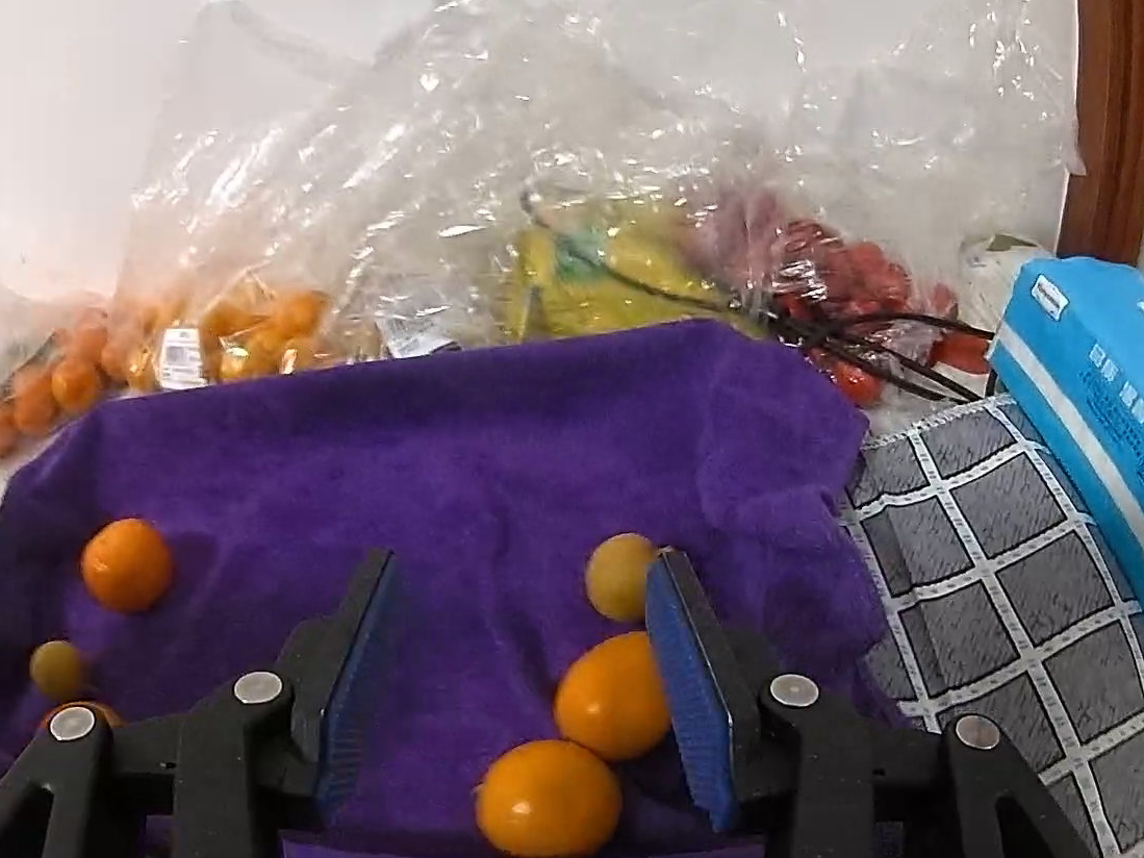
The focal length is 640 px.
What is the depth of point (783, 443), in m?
0.20
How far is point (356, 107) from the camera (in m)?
0.32
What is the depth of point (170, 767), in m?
0.06
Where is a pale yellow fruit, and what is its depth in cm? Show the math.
Location: (619, 575)
Edges: (608, 619), (627, 533)
Size in pixels = sqrt((627 - 608)**2 + (619 - 533)**2) = 88 px
True size ~ 2.7 cm
Distance = focal length * true size / size in pixels = 640 * 2.7 / 88 = 19.6 cm
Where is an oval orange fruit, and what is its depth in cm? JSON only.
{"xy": [611, 696], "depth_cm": 14.9}
